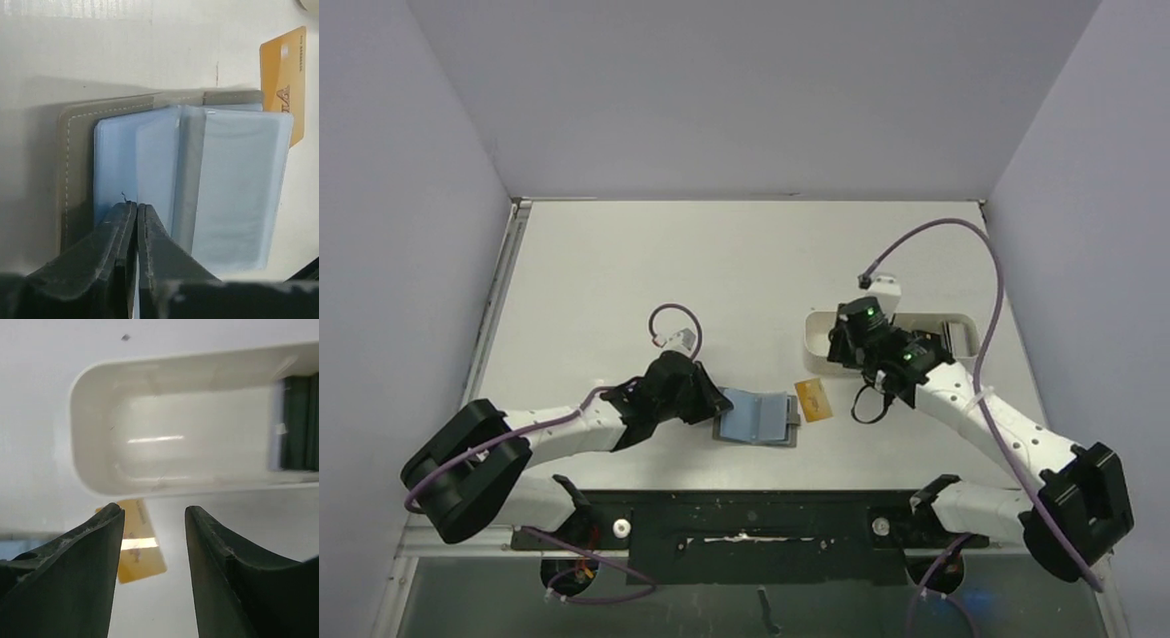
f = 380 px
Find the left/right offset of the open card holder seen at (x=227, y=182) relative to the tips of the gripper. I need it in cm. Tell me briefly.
About 4.5 cm right.
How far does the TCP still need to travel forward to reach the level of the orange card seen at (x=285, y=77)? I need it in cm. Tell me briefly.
It's 12.9 cm.
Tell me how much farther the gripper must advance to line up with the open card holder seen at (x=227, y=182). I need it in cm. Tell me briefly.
I'd say 3.6 cm.
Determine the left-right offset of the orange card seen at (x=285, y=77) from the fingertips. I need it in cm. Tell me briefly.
Approximately 9.6 cm right.
